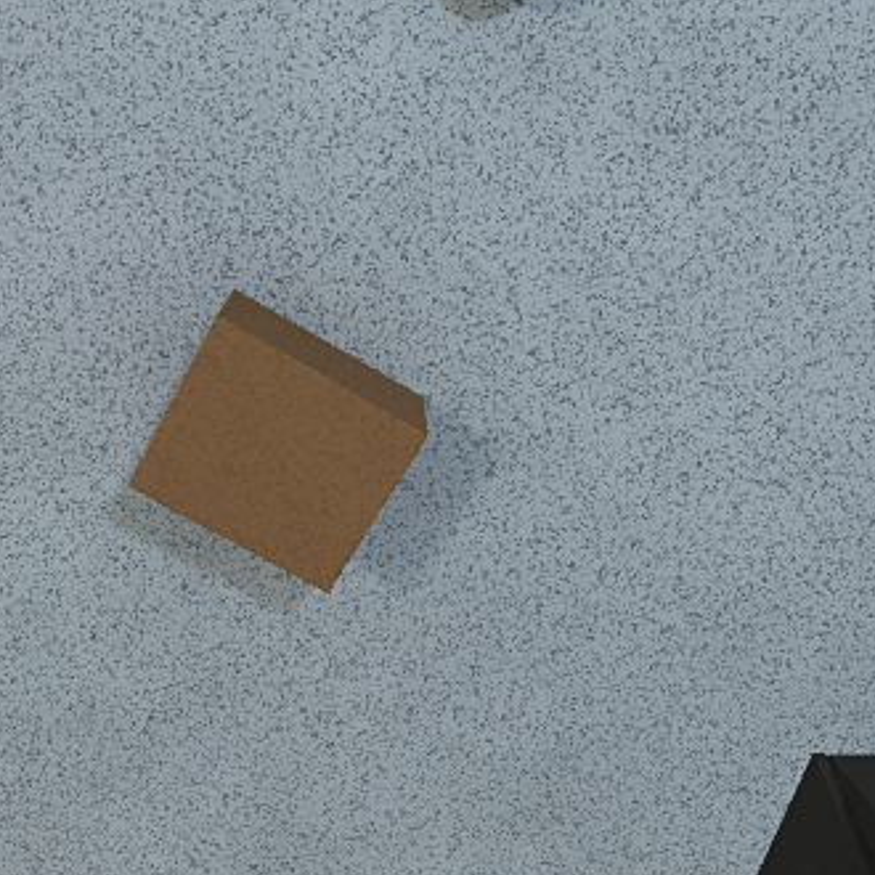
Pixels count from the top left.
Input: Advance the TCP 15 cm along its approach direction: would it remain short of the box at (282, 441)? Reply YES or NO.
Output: YES.
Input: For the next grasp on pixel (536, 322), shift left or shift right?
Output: Right.
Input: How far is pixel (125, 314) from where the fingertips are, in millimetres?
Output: Distance is 317 mm.
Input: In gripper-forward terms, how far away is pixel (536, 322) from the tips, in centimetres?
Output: Close to 28.1 cm.
